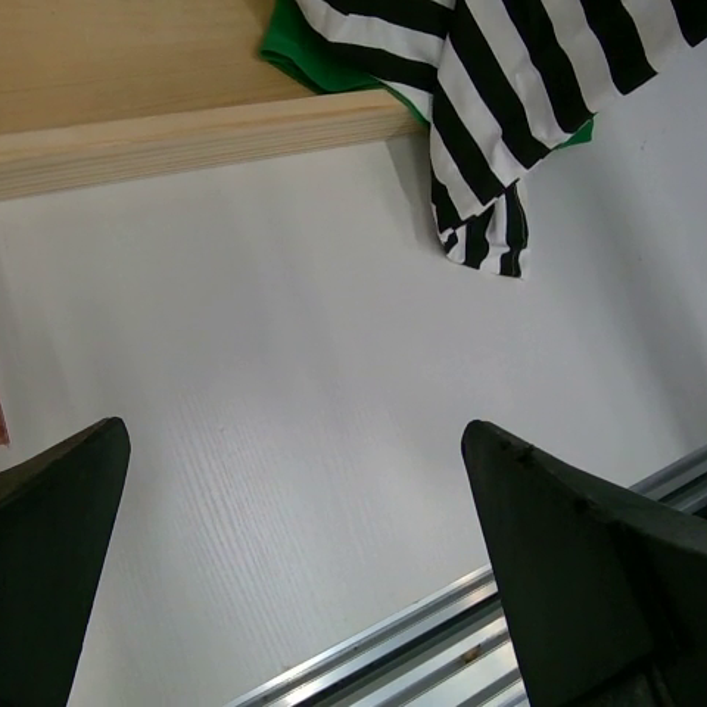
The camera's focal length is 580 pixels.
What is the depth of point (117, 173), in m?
0.37
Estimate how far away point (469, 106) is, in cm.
40.5
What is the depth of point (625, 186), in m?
0.56
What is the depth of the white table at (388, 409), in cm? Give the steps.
True size ≈ 33.9 cm
Opposite edges: (332, 152), (429, 594)
Size in pixels = √((429 - 332)² + (594 - 152)²) = 453 px
Depth = focal length × true size / size in pixels = 580 × 33.9 / 453 = 43.4 cm
